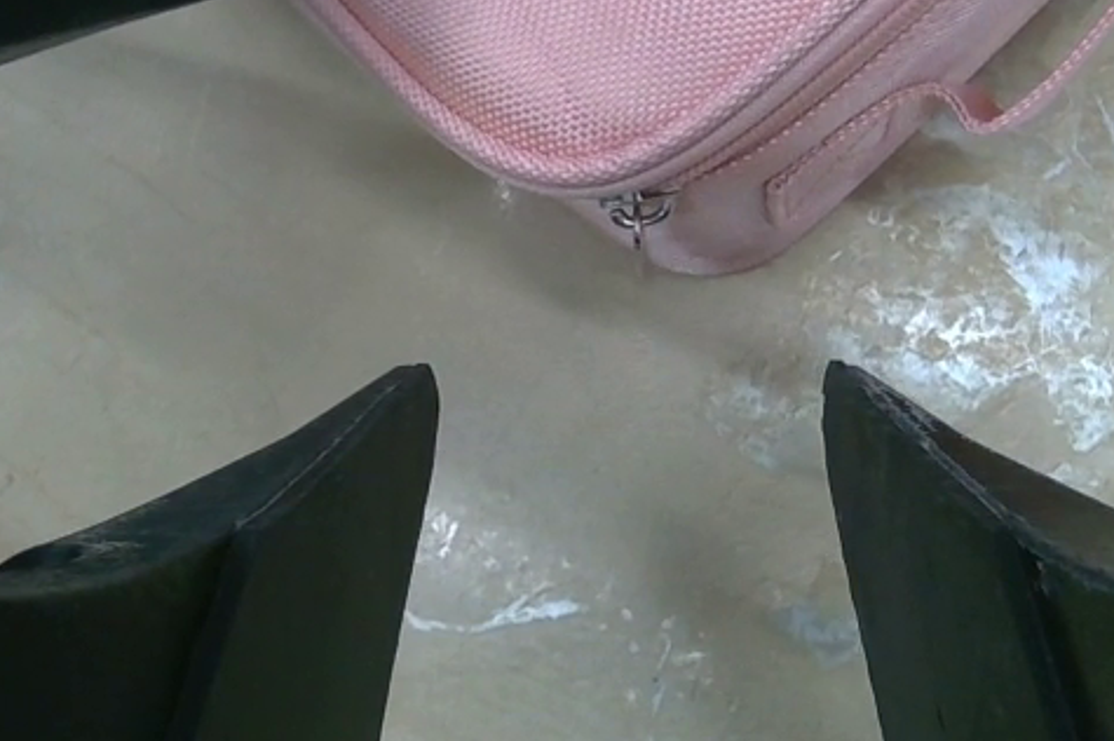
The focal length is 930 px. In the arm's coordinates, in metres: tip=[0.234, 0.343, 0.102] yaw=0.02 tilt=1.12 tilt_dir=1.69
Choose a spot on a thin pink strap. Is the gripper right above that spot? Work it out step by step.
Thin pink strap: at (981, 116)
Where the gripper would land: (701, 426)
Error right in the image: about 0.073 m
Error up in the image: about 0.075 m
Image right, in the arm's axes = (cos(yaw), sin(yaw)) = (cos(0.02), sin(0.02)) = (1.000, 0.020)
Image up, in the arm's axes = (-sin(yaw), cos(yaw)) = (-0.020, 1.000)
Move = error right * image right + error up * image up = 0.073 * (1.000, 0.020) + 0.075 * (-0.020, 1.000) = (0.071, 0.076) m
New position = tip + move = (0.234, 0.343) + (0.071, 0.076) = (0.305, 0.419) m
Distance to move = sqrt(0.071^2 + 0.076^2) = 0.104 m
Lined up (within 0.02 m)? 0.104 >= 0.02, so no
